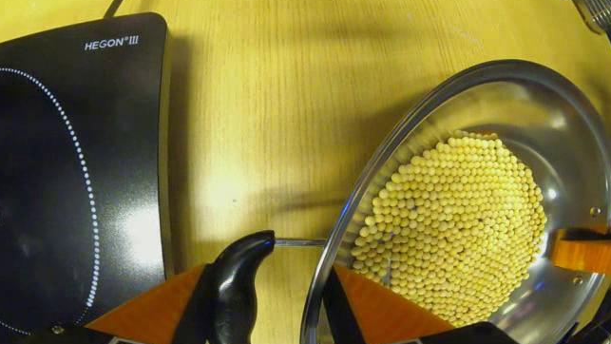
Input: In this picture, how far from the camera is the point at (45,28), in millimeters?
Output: 153 millimeters.
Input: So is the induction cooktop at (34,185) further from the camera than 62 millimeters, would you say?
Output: Yes.
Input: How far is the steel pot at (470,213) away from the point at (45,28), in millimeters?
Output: 369 millimeters.
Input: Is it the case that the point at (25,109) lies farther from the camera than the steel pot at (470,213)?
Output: No.
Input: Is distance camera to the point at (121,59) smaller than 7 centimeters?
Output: No.
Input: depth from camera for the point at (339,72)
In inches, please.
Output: 7.5 inches.
